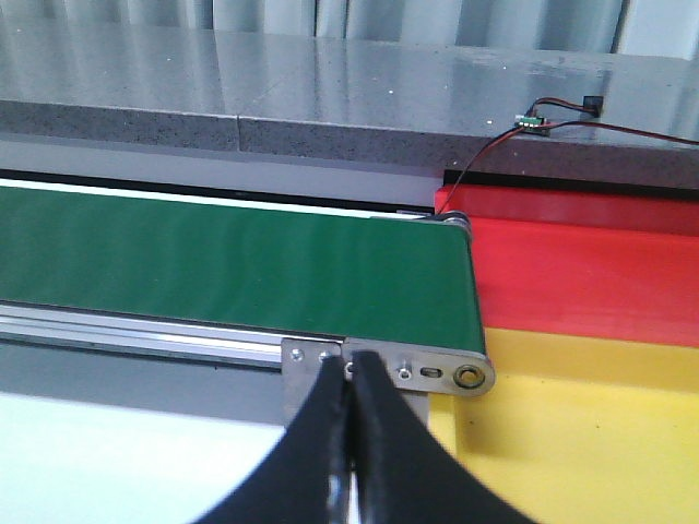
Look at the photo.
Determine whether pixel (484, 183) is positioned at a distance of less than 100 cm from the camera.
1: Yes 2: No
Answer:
1
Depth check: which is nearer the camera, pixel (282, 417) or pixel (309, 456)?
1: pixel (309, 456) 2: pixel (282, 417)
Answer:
1
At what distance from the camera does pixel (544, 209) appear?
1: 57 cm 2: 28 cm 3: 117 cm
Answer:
1
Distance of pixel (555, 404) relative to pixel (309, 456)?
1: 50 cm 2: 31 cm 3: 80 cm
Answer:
2
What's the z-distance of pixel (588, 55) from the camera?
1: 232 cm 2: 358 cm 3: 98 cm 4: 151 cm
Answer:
3
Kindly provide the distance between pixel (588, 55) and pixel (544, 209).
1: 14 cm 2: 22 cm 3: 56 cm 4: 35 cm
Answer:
3
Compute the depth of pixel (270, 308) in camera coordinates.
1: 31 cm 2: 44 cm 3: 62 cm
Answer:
1
